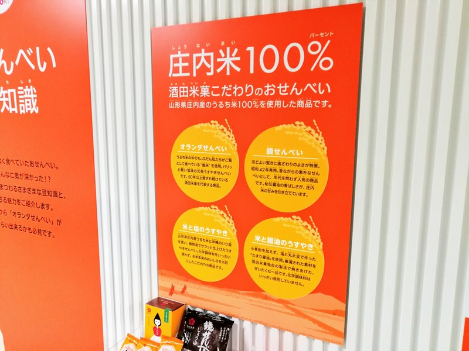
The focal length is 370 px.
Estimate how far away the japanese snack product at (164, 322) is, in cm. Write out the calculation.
Edges: (158, 297), (158, 342)
Physical span ≈ 17.5 cm
Apparent span = 342 − 297 = 45 px
Depth = focal length × physical span ÷ apparent span = 370 × 17.5 ÷ 45 = 143.9 cm
